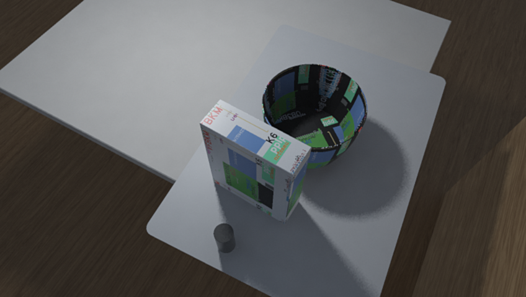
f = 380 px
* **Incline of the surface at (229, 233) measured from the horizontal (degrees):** 1 degree
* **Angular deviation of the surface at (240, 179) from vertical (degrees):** 0 degrees
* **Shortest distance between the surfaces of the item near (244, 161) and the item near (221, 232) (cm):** 7.4 cm
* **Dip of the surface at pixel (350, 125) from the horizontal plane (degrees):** 76 degrees
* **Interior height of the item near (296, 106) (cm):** 11.8 cm
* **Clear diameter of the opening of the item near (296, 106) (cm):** 19.9 cm
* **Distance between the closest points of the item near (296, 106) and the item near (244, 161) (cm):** 4.3 cm
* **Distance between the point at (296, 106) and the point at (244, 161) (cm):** 30.1 cm
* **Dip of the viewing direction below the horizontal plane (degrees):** 59 degrees
